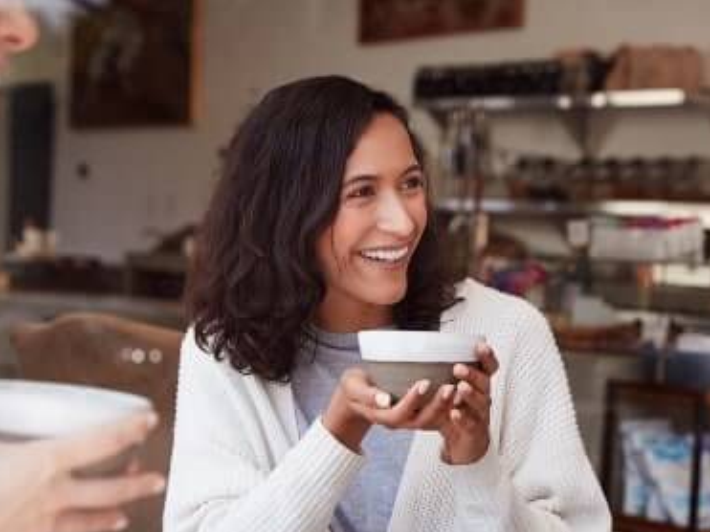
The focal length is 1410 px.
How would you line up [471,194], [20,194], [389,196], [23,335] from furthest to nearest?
[471,194] > [20,194] > [23,335] > [389,196]

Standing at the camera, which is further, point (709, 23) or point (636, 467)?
point (709, 23)

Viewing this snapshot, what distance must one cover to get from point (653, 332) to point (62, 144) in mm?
1543

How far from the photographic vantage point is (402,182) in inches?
54.1

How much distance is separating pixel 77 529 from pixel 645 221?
241cm

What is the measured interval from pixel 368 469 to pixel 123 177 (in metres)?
3.23

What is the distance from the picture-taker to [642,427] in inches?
109

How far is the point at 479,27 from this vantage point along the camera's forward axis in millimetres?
4995

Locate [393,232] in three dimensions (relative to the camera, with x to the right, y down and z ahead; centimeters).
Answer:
(4, -3, 136)

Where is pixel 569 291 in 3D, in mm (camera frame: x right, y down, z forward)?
(442, 53, 2882)

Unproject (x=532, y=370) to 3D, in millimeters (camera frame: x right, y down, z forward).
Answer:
(187, 110, 1475)

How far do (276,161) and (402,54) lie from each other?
10.2 ft

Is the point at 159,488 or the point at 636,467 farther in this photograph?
the point at 636,467

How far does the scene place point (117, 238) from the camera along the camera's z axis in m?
4.39

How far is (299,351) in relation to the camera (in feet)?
4.76

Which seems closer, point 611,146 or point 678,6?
point 678,6

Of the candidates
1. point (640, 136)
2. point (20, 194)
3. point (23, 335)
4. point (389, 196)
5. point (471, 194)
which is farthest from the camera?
point (640, 136)

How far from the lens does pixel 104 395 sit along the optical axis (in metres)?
1.62

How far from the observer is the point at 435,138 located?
15.6ft

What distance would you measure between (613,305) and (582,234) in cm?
79

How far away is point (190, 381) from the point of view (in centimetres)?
144

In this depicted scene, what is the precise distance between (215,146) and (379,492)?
2845 mm

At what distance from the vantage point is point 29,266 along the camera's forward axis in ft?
10.0
